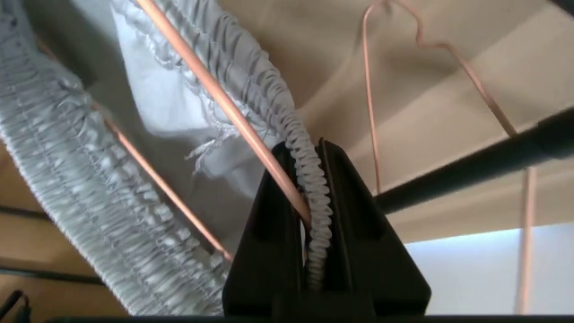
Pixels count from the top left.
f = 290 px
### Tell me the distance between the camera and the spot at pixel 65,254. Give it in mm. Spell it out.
Eight hundred sixty-seven millimetres.

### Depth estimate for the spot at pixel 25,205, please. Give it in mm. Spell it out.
Eight hundred sixty-two millimetres.

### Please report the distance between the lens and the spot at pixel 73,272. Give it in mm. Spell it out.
Eight hundred sixty-three millimetres.

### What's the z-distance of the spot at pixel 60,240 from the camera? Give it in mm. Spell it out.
Eight hundred seventy-six millimetres.

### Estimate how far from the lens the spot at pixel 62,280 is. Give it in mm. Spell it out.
Eight hundred forty-eight millimetres.

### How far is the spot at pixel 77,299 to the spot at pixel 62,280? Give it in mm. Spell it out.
Seventy-two millimetres.

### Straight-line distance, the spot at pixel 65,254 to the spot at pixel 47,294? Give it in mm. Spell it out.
One hundred fourteen millimetres.

